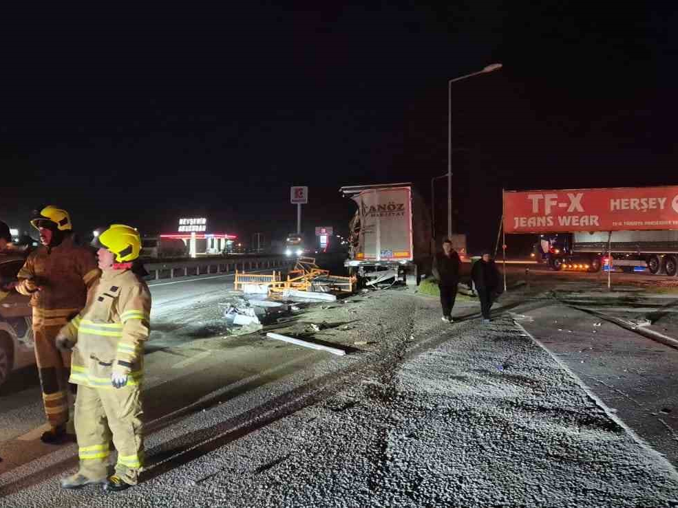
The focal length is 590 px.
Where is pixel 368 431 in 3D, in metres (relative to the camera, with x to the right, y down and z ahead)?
(0.24, 1.50, 5.03)

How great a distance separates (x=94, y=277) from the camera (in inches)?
183

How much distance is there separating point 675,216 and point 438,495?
1514cm

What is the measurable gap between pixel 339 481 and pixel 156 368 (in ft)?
13.6

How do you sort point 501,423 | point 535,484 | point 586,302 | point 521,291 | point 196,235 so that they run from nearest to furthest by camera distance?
point 535,484 < point 501,423 < point 586,302 < point 521,291 < point 196,235

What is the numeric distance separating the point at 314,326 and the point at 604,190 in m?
9.90

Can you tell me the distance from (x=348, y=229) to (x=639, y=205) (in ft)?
27.7

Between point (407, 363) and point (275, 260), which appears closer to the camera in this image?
point (407, 363)

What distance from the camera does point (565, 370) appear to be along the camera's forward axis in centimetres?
747

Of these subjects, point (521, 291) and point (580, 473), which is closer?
point (580, 473)

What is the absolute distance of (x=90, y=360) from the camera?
3751mm

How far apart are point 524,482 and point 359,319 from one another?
772 centimetres

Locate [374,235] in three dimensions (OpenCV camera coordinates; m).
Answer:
(1.06, -0.58, 18.85)

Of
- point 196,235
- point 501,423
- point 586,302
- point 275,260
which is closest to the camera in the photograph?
point 501,423

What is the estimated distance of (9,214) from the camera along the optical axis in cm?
6720

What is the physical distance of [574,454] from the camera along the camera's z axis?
15.0ft

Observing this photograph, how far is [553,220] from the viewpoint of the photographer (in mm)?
16901

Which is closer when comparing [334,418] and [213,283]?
[334,418]

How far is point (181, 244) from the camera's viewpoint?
7608 centimetres

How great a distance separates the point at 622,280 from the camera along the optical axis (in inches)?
958

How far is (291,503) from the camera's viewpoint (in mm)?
3632

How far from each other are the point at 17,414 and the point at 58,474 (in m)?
1.73

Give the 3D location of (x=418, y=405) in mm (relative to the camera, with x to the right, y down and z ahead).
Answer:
(759, 1474, 5851)
